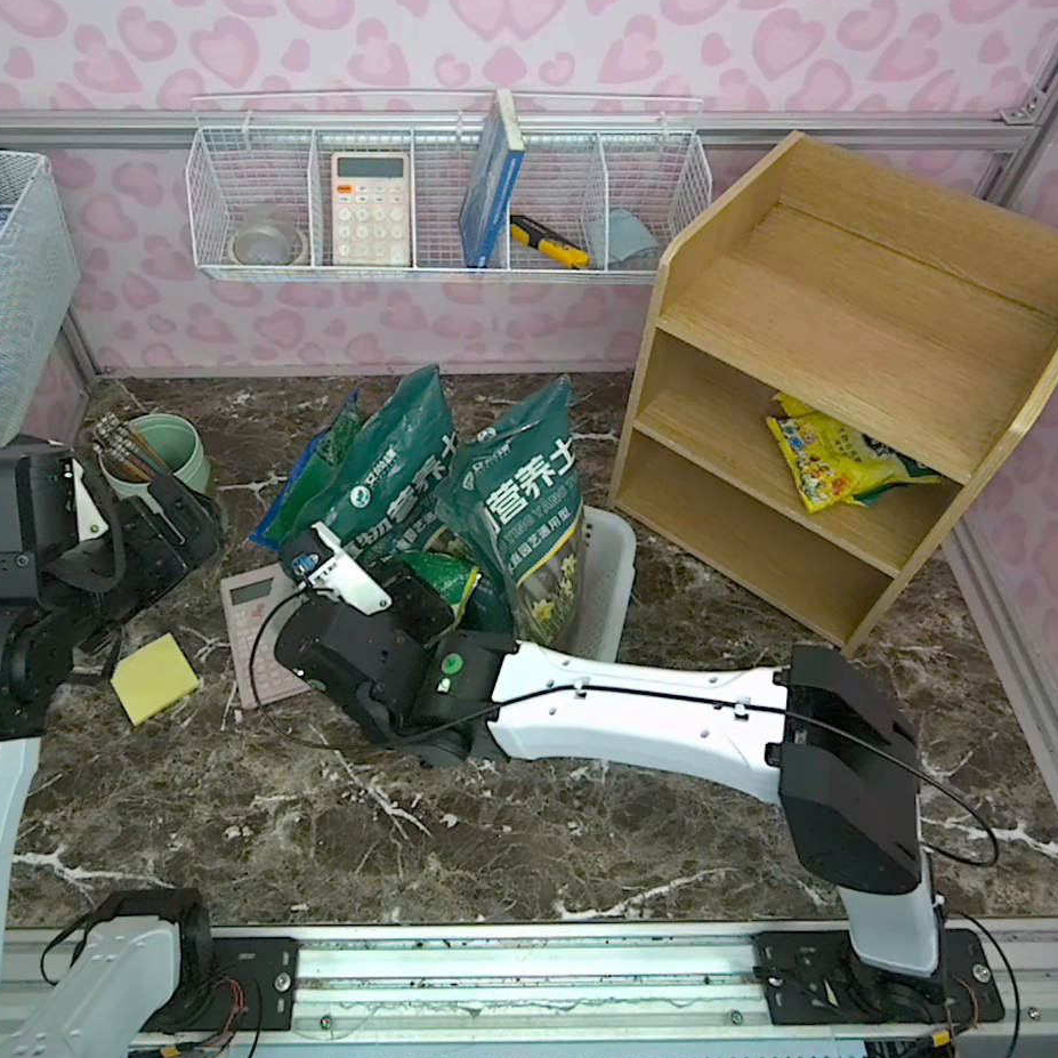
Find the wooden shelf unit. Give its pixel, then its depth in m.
(840, 356), 0.795 m
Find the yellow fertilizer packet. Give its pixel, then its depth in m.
(832, 463), 0.864 m
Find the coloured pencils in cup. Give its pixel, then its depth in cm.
(131, 453), 93.3 cm
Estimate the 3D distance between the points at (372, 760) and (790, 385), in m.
0.55
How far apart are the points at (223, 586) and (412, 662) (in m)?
0.46
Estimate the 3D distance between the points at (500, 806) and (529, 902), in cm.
9.0
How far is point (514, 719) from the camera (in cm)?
53.8
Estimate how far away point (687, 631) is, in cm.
97.2
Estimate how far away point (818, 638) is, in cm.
95.8
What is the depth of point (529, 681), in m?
0.55
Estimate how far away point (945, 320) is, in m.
0.83
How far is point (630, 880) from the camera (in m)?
0.81
